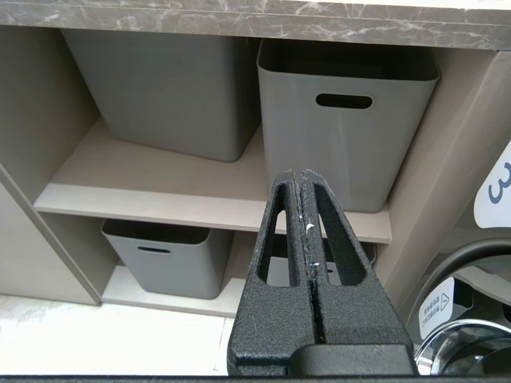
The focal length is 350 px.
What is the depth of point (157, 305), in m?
1.010
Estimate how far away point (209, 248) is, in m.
0.824
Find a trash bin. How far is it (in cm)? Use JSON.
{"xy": [345, 91], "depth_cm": 48.4}
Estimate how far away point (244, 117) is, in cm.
75.1
